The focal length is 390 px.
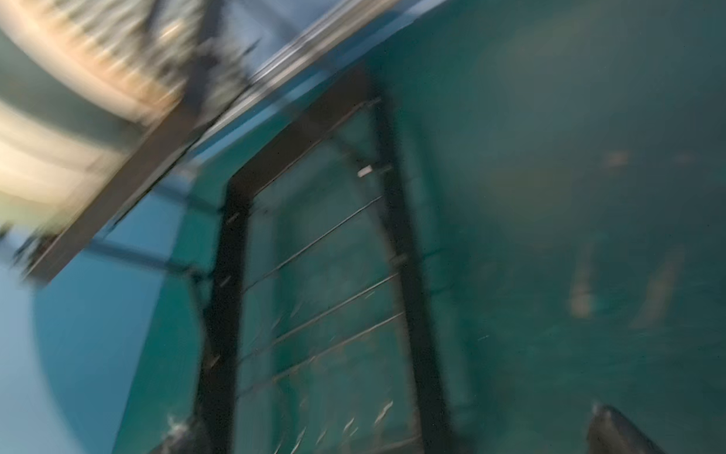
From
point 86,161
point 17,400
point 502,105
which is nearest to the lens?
point 86,161

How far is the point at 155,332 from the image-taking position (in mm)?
764

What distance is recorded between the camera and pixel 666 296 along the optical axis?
23.9 cm

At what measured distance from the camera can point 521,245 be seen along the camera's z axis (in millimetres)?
317

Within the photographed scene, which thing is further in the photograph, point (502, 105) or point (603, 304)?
point (502, 105)

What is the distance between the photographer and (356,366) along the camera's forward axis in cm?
39.6

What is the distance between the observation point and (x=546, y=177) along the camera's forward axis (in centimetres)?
32.1

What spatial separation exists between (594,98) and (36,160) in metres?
0.409

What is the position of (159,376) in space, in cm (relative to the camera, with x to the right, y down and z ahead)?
(-33.5, 23.0, 69.1)

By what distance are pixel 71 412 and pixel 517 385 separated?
79.5 centimetres

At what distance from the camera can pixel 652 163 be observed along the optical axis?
0.268 metres

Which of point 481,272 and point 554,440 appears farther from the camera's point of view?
point 481,272

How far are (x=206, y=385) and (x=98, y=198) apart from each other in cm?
24.8

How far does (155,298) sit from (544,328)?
80.9 centimetres

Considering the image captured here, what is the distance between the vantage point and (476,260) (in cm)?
34.2

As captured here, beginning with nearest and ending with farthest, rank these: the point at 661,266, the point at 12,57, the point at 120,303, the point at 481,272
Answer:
the point at 12,57 → the point at 661,266 → the point at 481,272 → the point at 120,303

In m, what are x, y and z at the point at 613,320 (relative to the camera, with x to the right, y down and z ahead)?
(0.168, 0.057, 0.255)

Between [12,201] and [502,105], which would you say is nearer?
[12,201]

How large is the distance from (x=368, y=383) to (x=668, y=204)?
0.280 metres

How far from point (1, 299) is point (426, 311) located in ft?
2.490

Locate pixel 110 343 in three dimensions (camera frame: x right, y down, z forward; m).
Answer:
(-0.479, 0.206, 0.796)

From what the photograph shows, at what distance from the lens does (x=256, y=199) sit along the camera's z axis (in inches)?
24.91

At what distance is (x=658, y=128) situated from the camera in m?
0.272
